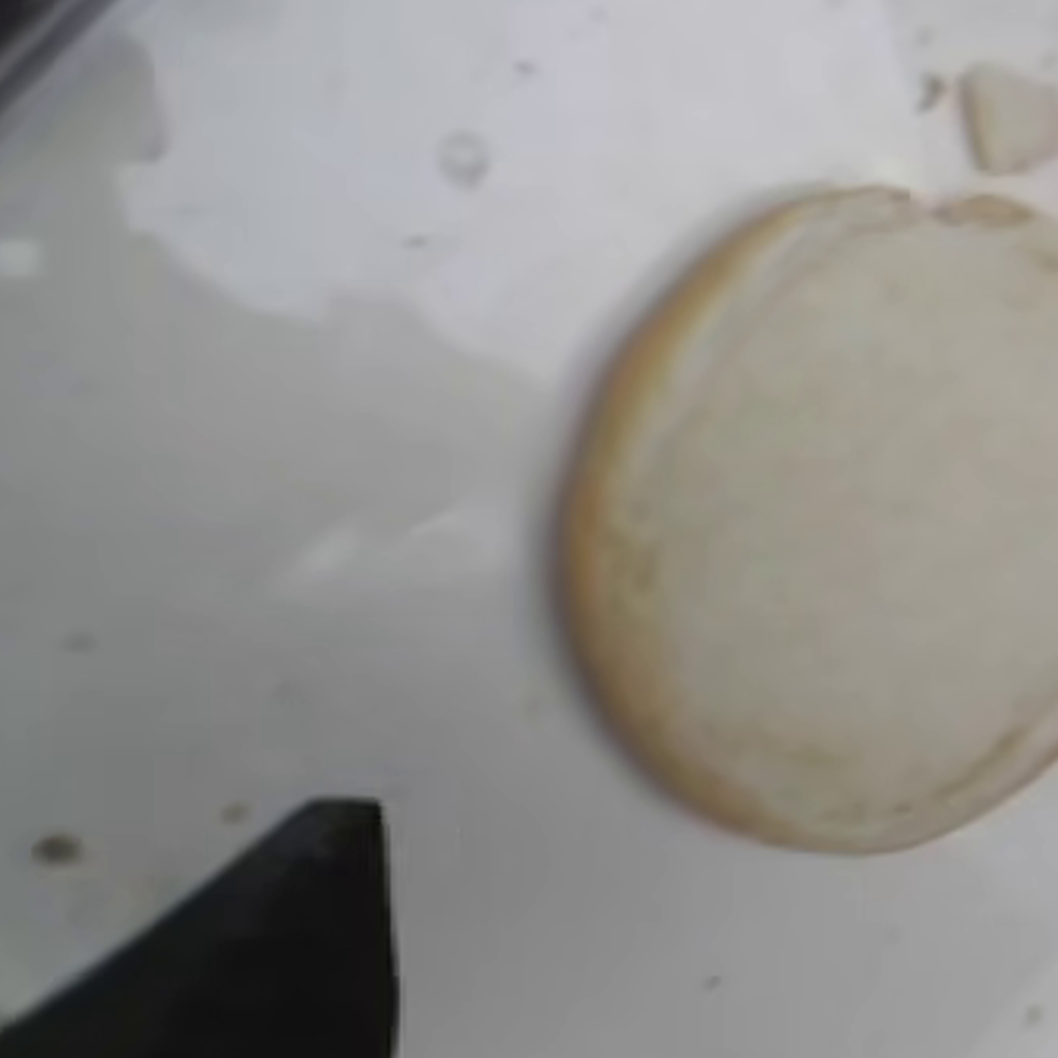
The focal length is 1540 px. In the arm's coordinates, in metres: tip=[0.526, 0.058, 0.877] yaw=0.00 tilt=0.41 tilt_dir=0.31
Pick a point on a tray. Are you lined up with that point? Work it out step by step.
Tray: pixel (152, 514)
Where the gripper would land: (504, 611)
Offset right in the image ≈ -0.041 m
Offset up in the image ≈ 0.017 m
Image right, in the arm's axes = (cos(yaw), sin(yaw)) = (cos(0.00), sin(0.00)) = (1.000, 0.000)
Image up, in the arm's axes = (-sin(yaw), cos(yaw)) = (0.000, 1.000)
Move = offset right × image right + offset up × image up = -0.041 × (1.000, 0.000) + 0.017 × (0.000, 1.000) = (-0.041, 0.017) m
Target = tip + move = (0.526, 0.058) + (-0.041, 0.017) = (0.485, 0.075) m
Length of the move = √((-0.041)² + 0.017²) = 0.044 m
Lined up (within 0.02 m)? 0.044 ≥ 0.02, so no
